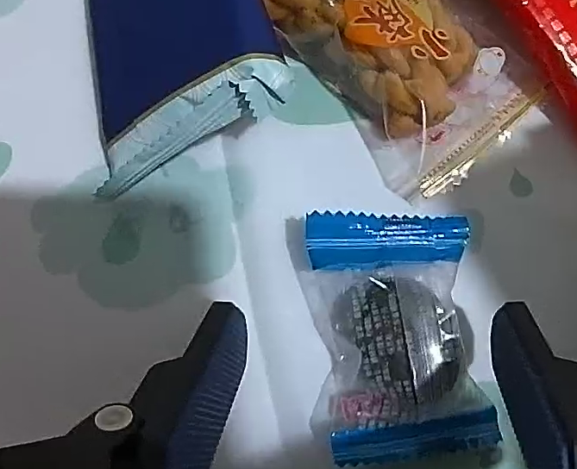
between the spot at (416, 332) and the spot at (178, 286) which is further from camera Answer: The spot at (178, 286) is further.
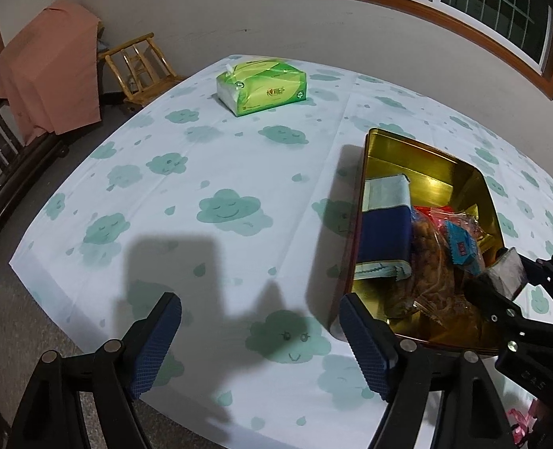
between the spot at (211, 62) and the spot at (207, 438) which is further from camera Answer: The spot at (211, 62) is further.
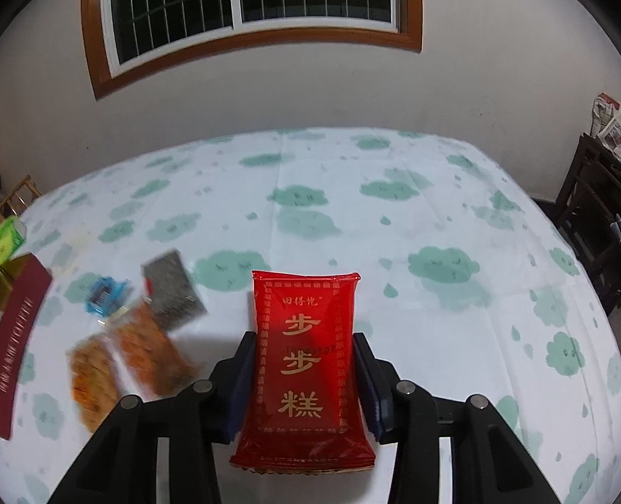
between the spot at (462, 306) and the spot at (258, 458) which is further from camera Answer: The spot at (462, 306) is further.
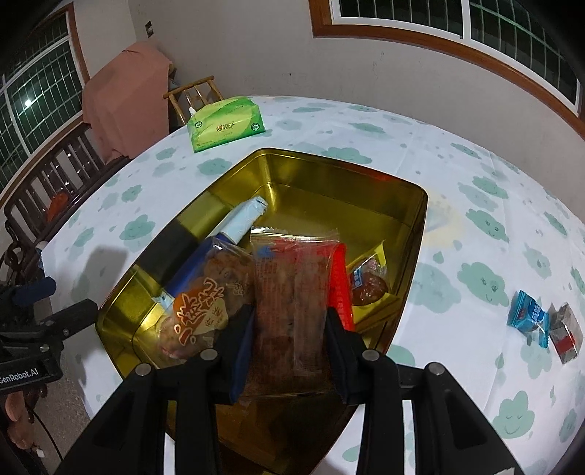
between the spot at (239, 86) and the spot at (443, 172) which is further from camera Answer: The spot at (239, 86) is further.
